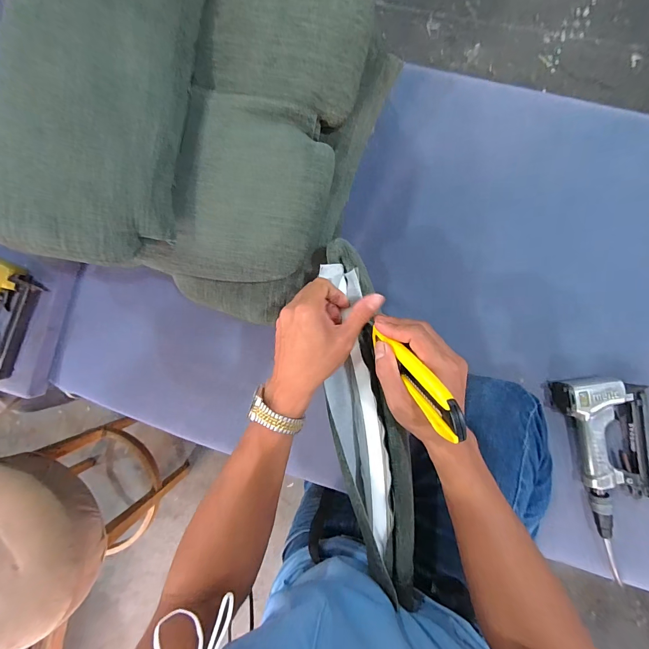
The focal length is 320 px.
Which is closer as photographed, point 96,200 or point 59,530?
point 96,200

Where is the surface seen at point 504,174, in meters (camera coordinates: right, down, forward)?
(0.293, -0.245, 0.529)

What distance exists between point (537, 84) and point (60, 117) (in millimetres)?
1627

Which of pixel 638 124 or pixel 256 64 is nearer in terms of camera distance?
pixel 256 64

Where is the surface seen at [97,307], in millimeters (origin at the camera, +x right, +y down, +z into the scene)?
(-418, -32, 596)

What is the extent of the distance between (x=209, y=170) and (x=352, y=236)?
255mm

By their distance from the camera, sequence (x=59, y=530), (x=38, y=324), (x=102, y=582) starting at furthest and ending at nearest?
(x=102, y=582) > (x=59, y=530) > (x=38, y=324)

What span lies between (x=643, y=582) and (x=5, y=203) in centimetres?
104.4

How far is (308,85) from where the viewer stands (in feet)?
1.328

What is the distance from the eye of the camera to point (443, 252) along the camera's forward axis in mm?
562

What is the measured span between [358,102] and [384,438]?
1.460 feet

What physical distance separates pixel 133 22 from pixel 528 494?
2.501 feet

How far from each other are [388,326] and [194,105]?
1.271 feet

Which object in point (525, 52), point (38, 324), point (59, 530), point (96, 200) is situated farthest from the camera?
point (525, 52)

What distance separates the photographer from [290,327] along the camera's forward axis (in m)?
0.328

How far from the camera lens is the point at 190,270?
42.2 cm

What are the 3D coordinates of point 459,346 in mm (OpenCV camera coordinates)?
(235, 38, 564)

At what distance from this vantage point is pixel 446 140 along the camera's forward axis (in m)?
0.542

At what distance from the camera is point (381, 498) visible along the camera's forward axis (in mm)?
357

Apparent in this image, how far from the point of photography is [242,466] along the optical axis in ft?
1.035

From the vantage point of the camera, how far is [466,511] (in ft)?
1.004

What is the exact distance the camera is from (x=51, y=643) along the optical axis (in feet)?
4.327

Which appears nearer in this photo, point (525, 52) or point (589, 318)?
point (589, 318)
